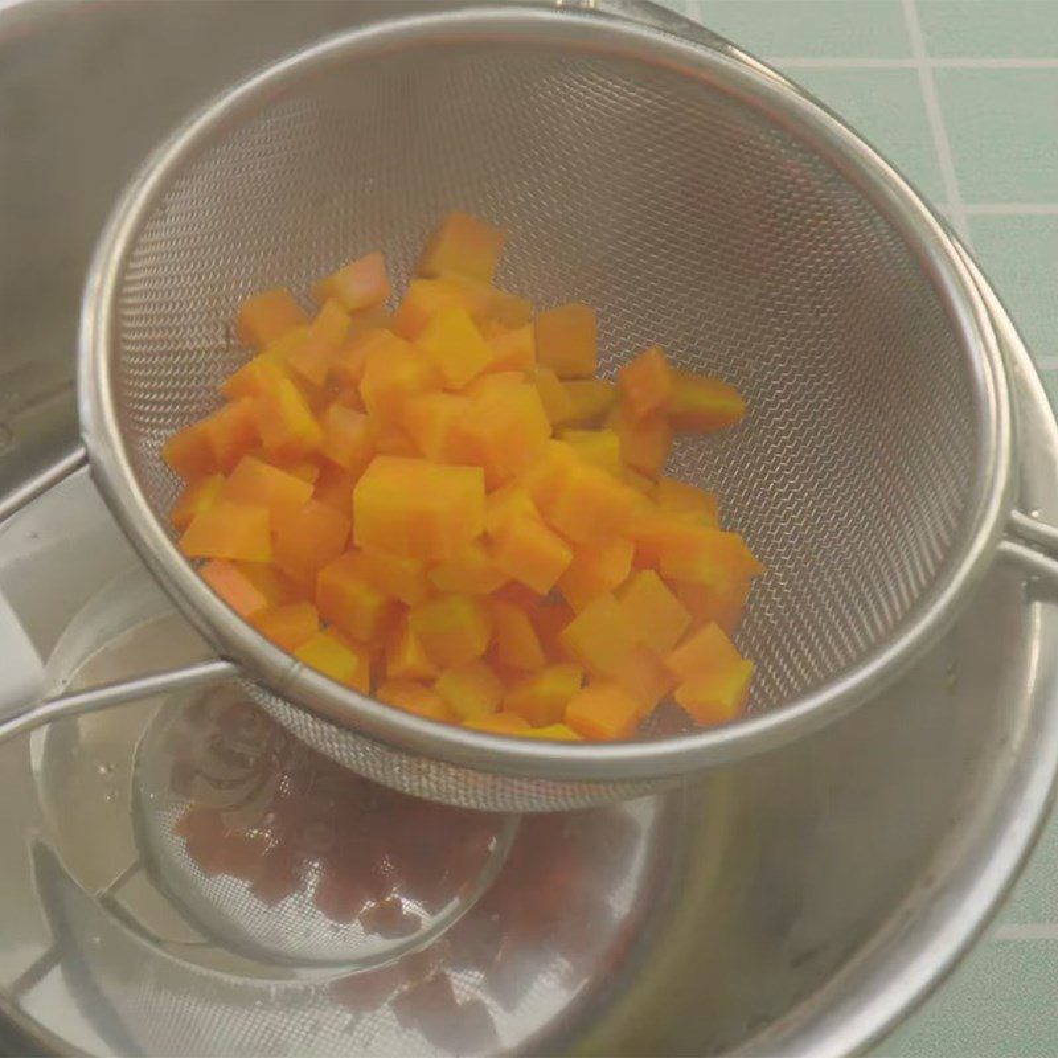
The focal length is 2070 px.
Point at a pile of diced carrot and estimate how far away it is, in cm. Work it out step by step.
Location: (470, 505)
Edges: (232, 378), (750, 664)
Apparent size = sqrt((750 - 232)^2 + (664 - 378)^2) = 592 px
True size: about 10.1 cm
Depth = focal length * true size / apparent size = 2070 * 10.1 / 592 = 35.3 cm
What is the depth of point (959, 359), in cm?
35.4
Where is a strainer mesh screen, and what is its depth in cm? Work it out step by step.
Location: (651, 273)
Edges: (221, 140), (968, 445)
Apparent size = sqrt((968 - 221)^2 + (445 - 140)^2) = 807 px
True size: about 14.8 cm
Depth = focal length * true size / apparent size = 2070 * 14.8 / 807 = 38.0 cm
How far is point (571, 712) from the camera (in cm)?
34.2
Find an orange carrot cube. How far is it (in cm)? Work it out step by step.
Location: (418, 508)
Edges: (353, 507), (484, 508)
Apparent size = sqrt((484 - 353)^2 + (508 - 507)^2) = 131 px
True size: about 2.1 cm
Depth = focal length * true size / apparent size = 2070 * 2.1 / 131 = 33.2 cm
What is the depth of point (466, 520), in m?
0.339
